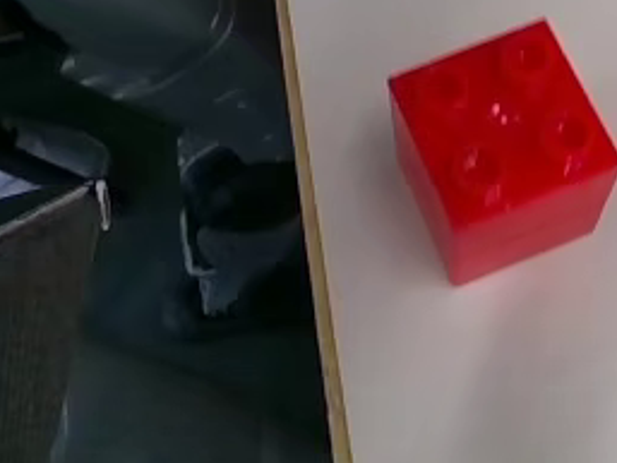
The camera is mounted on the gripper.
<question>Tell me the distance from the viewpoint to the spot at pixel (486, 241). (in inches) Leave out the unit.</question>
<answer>6.6</answer>
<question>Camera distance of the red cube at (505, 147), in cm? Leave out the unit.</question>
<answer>16.1</answer>
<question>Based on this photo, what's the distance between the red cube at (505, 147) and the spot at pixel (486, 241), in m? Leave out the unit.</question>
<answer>0.018</answer>
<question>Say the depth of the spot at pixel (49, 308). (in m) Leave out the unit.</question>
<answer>0.089</answer>
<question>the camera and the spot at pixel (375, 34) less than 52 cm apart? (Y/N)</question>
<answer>Y</answer>
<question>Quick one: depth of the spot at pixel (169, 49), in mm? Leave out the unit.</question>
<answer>465</answer>
